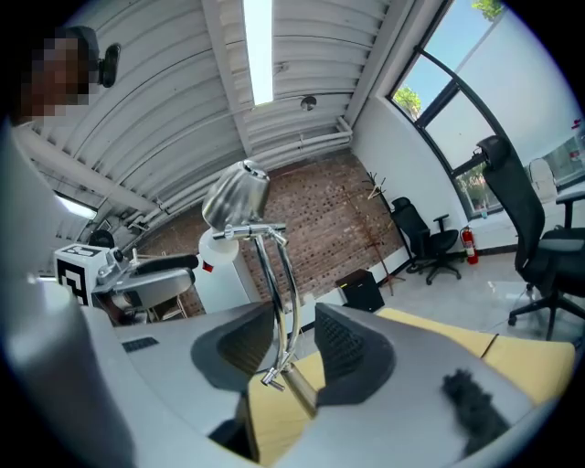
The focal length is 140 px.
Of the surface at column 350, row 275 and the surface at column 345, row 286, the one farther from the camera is the surface at column 350, row 275.
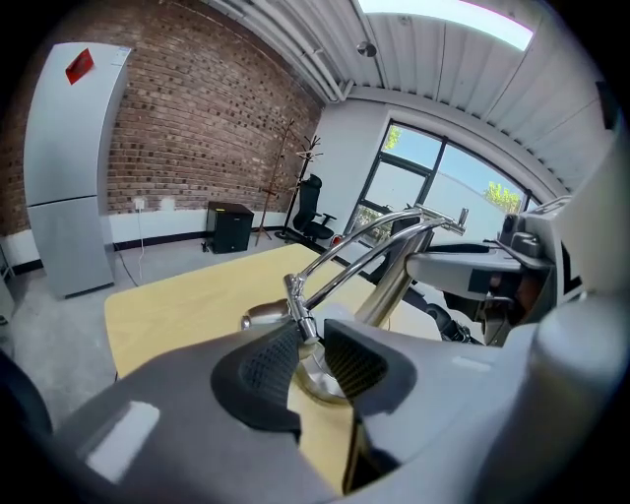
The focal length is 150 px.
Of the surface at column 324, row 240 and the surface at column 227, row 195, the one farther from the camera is the surface at column 324, row 240.
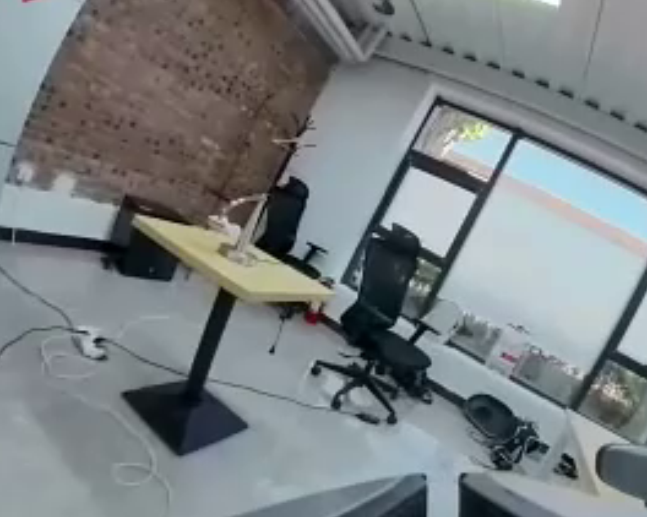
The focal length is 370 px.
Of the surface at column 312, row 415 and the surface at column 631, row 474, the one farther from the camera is the surface at column 312, row 415.
